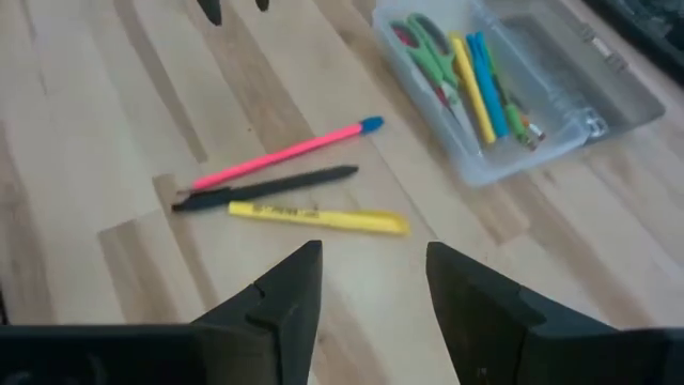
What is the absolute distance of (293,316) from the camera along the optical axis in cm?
7.0

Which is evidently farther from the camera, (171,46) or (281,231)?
(171,46)

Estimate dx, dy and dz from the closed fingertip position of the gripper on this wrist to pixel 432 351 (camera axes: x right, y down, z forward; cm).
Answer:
(5.1, 9.0, 13.1)

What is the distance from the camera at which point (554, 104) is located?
1.108 ft

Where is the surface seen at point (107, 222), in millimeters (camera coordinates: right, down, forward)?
(-163, 19, 238)

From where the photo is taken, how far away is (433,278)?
0.100 meters

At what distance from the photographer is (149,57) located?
1.019 feet

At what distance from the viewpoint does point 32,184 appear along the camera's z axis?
240mm

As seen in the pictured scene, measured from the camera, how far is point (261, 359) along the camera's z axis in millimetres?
53

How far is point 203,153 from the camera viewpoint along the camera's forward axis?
0.276m

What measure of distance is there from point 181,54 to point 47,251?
0.197 m

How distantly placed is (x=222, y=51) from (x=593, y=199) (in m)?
0.385

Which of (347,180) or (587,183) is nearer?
(347,180)

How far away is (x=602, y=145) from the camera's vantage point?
0.374 meters

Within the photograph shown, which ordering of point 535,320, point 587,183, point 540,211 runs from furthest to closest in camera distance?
point 587,183
point 540,211
point 535,320

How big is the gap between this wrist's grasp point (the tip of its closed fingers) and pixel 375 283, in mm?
153

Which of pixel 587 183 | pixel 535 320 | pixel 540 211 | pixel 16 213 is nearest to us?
pixel 535 320

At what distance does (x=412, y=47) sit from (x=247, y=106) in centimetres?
17.4

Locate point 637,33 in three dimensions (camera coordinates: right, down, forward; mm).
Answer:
(408, -224, 479)

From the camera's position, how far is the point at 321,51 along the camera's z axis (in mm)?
355

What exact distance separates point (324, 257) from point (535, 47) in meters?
0.379

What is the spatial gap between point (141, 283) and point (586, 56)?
0.521 metres

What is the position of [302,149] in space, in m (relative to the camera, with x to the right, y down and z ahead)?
(-0.034, -0.038, 0.291)

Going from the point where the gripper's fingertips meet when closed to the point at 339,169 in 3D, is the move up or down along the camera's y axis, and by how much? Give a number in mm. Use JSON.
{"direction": "up", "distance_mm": 39}

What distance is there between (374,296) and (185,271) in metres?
0.132

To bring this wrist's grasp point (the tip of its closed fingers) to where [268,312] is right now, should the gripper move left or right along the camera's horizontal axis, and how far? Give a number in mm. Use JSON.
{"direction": "left", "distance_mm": 24}

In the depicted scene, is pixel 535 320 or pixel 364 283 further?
pixel 364 283
